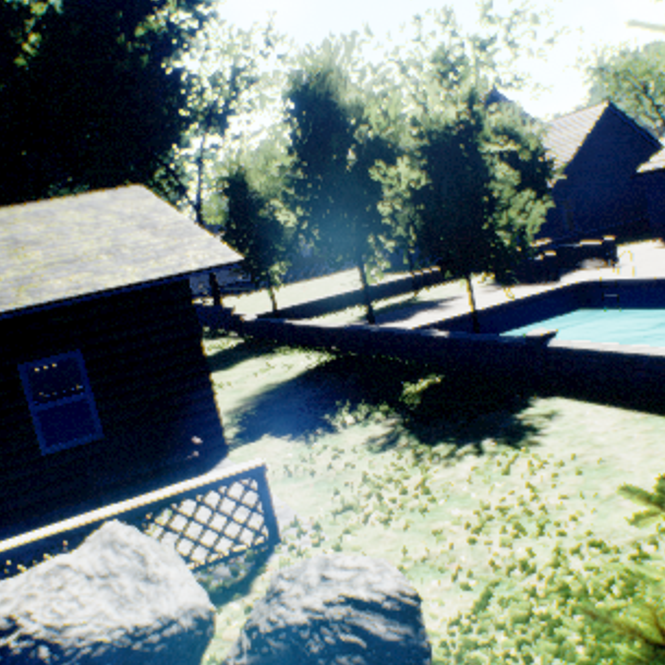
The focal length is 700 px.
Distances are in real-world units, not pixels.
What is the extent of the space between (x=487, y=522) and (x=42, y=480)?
24.9 ft

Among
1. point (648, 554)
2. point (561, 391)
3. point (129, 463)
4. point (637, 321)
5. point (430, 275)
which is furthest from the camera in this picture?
point (430, 275)

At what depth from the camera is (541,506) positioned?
8.06 m

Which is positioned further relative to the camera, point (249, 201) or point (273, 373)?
point (249, 201)

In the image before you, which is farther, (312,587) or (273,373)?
(273,373)

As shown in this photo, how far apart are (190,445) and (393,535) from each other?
18.2 ft

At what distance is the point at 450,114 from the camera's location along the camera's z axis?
49.5 feet

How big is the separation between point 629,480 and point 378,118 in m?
15.1

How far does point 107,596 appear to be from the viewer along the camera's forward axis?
5.46 m

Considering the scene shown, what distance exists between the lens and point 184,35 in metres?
54.3

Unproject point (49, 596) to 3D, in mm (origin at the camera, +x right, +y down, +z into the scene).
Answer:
(-2190, 2038, 5286)

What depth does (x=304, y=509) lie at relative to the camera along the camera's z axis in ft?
31.3

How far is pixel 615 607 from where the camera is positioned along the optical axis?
19.2 ft

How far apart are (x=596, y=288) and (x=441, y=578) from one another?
67.9 feet

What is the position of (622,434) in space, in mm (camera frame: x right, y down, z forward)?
(4070, 1455, 9907)

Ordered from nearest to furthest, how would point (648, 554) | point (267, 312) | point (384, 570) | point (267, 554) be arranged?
point (384, 570) → point (648, 554) → point (267, 554) → point (267, 312)

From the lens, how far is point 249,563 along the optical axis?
8.20 metres

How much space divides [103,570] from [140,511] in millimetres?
2129

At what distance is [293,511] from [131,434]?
11.8 ft

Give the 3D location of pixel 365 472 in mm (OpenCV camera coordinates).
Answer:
(462, 2042, 10135)

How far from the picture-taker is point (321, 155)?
19450mm

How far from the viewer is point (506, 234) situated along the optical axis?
16352 mm

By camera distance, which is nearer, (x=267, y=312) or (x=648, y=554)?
(x=648, y=554)
